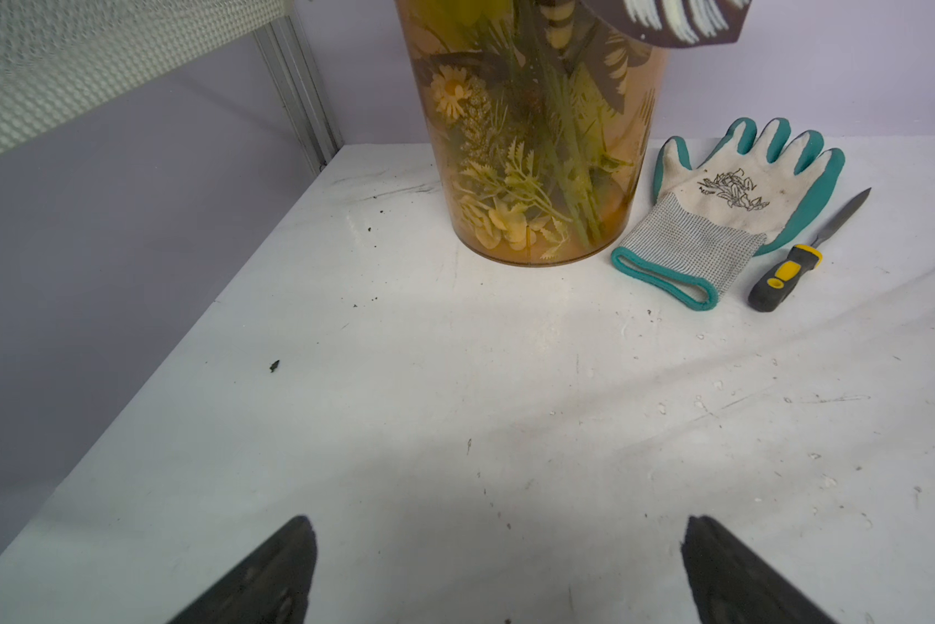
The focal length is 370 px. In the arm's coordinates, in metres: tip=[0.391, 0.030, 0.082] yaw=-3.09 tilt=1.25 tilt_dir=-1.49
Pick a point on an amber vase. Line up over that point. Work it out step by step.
Amber vase: at (535, 171)
Where the gripper would land: (521, 598)
Offset right in the picture ≈ 0.017 m
Offset up in the picture ≈ 0.180 m
Picture right, in the arm's axes = (cos(yaw), sin(yaw)) = (cos(-3.09), sin(-3.09)) = (-0.999, -0.052)
Picture up, in the arm's axes = (-sin(yaw), cos(yaw)) = (0.052, -0.999)
Move = offset right × picture right + offset up × picture up = 0.017 × (-0.999, -0.052) + 0.180 × (0.052, -0.999) = (-0.008, -0.181) m
Target = tip + move = (0.391, 0.030) + (-0.008, -0.181) = (0.383, -0.151) m
Distance to move = √((-0.008)² + (-0.181)²) = 0.181 m
Lined up already (within 0.02 m)? 0.181 ≥ 0.02, so no
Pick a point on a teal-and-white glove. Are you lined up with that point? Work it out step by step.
Teal-and-white glove: at (732, 195)
Where the gripper would land: (521, 598)
Offset right in the picture ≈ 0.160 m
Offset up in the picture ≈ 0.221 m
Picture right, in the arm's axes = (cos(yaw), sin(yaw)) = (cos(-3.09), sin(-3.09)) = (-0.999, -0.052)
Picture up, in the arm's axes = (-sin(yaw), cos(yaw)) = (0.052, -0.999)
Move = offset right × picture right + offset up × picture up = 0.160 × (-0.999, -0.052) + 0.221 × (0.052, -0.999) = (-0.148, -0.229) m
Target = tip + move = (0.391, 0.030) + (-0.148, -0.229) = (0.243, -0.199) m
Distance to move = √((-0.148)² + (-0.229)²) = 0.273 m
Lined up (within 0.02 m)? 0.273 ≥ 0.02, so no
